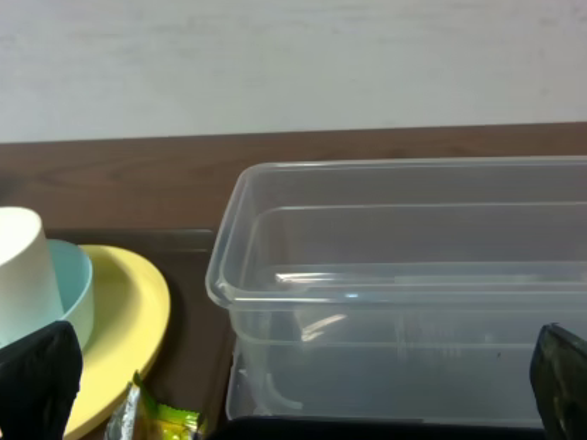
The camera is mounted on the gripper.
Please say if the yellow plate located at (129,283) is on the left or right of the tool. Reply in plain English.
Answer:
To line up with the yellow plate, the gripper must shift left.
How far in front of the tool tip does the yellow plate sit along the gripper's axis, ignoring sideways offset? I need it in cm. Reply in plain English.
Answer:
Along where the gripper points, the separation between its tips and the yellow plate is 21.8 cm.
